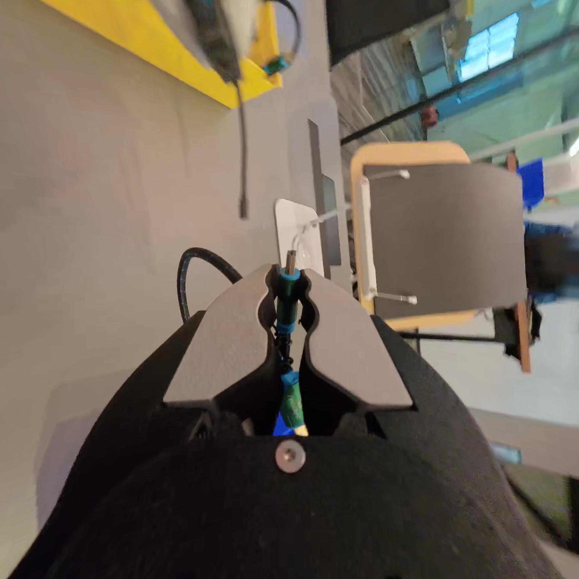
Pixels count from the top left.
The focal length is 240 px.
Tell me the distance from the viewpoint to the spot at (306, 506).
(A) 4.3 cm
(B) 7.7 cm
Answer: A
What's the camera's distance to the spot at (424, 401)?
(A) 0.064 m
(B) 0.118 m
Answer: A
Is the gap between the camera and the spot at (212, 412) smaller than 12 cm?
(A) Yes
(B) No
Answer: A
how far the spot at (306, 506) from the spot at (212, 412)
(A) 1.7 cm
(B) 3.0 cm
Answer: B
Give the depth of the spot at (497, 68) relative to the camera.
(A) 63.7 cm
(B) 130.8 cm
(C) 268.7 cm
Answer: B
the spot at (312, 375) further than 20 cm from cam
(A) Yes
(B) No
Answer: B
